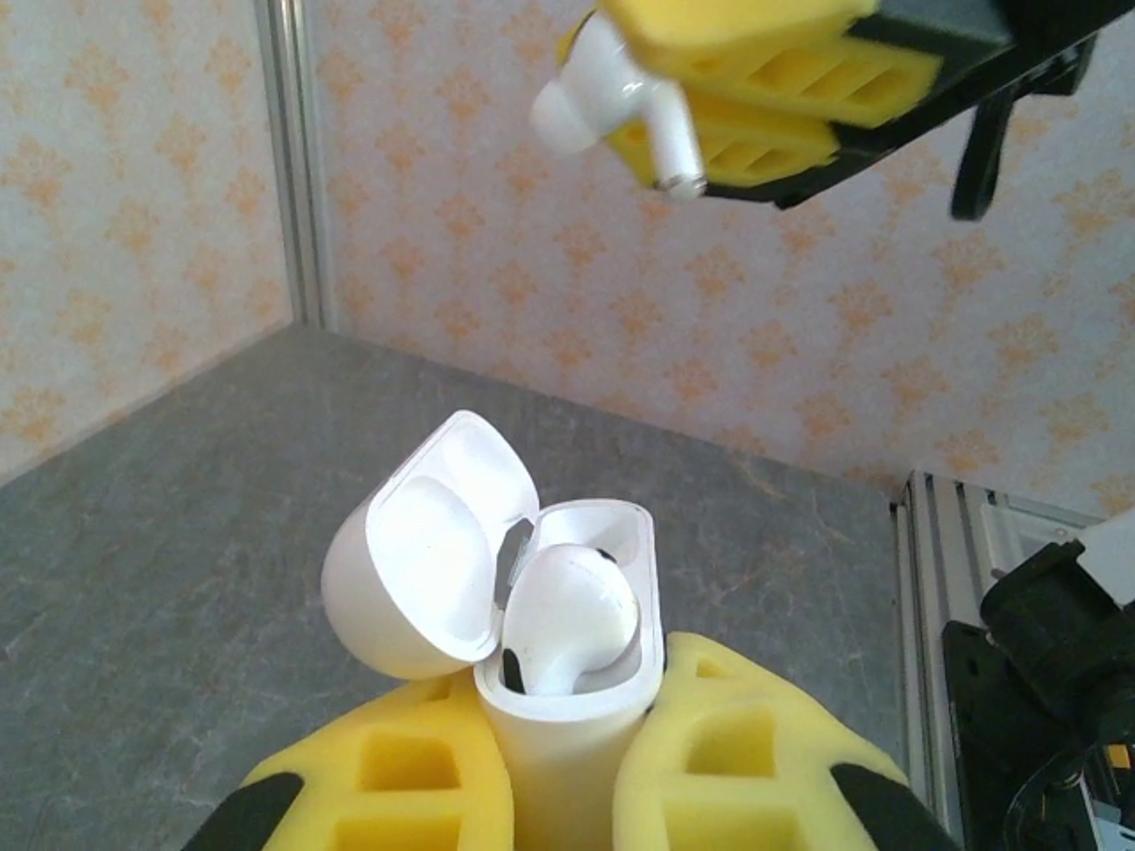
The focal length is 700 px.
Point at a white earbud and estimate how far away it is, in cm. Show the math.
Location: (570, 624)
Opposite edges: (504, 620), (637, 620)
Span in the image = 637 - 504 = 133 px
True span ≈ 1.5 cm
Distance from the camera = focal length * true span / span in the image = 700 * 1.5 / 133 = 7.9 cm
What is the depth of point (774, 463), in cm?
70.4
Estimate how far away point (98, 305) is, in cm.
62.2
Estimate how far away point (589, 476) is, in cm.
65.6
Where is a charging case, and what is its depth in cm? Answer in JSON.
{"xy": [412, 557], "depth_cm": 7.4}
